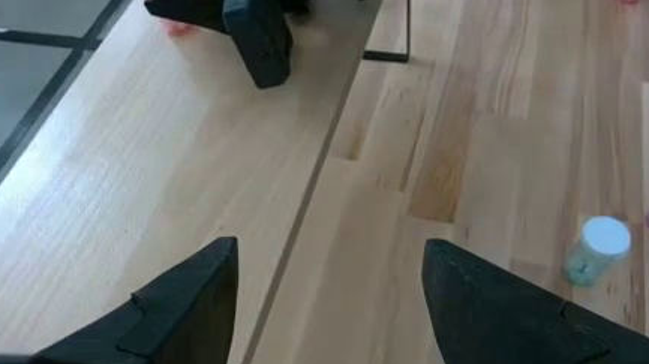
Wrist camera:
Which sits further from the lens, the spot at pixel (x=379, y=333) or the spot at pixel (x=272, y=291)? The spot at pixel (x=379, y=333).
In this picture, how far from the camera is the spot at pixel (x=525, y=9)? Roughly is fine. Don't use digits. Twenty inches.
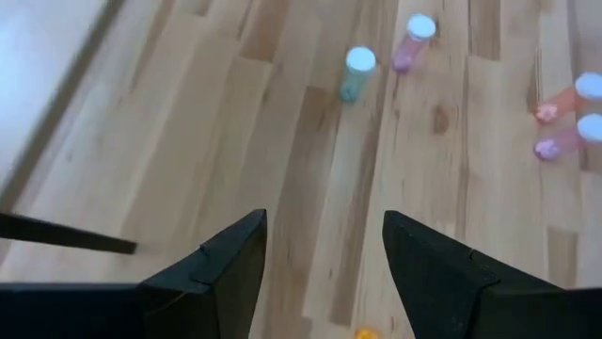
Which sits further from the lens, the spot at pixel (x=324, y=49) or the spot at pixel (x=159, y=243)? The spot at pixel (x=324, y=49).
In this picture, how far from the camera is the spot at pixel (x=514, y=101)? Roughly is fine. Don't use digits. Fourteen inches.
